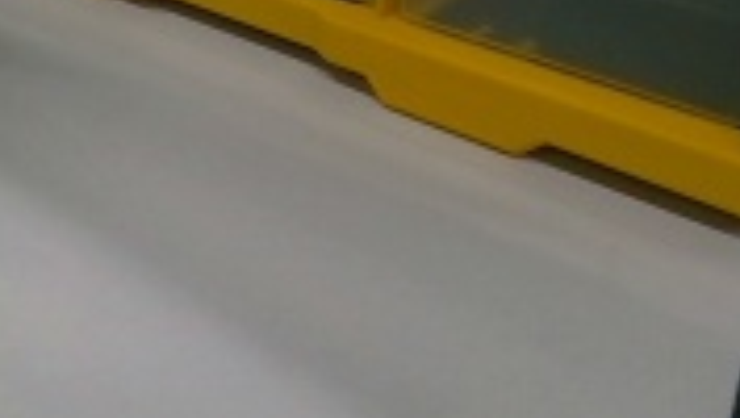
Prompt: What's the distance from my viewpoint to point x=675, y=248? Report lengths in m. Format: JSON
Response: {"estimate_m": 0.266}

Prompt: Now determine: point x=595, y=240 or point x=370, y=407, which is farther from the camera? Format: JSON
Response: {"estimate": "point x=595, y=240"}

Prompt: I'd like the distance from the camera to point x=445, y=173. Report lengths in m. Format: JSON
Response: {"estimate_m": 0.287}

Prompt: At what distance from the camera does point x=223, y=144 appear? Report lengths in m. Format: JSON
Response: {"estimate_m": 0.293}

Prompt: What is the distance between the camera and point x=374, y=152? Report lengths in m. Format: JSON
Response: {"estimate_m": 0.295}

Prompt: How much distance lies between point x=595, y=240 and point x=223, y=144, point to point? Report lengths in m. Format: JSON
Response: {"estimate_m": 0.114}

Prompt: Estimate the camera's range to point x=432, y=202. Report lengths in m. Format: JSON
Response: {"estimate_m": 0.275}

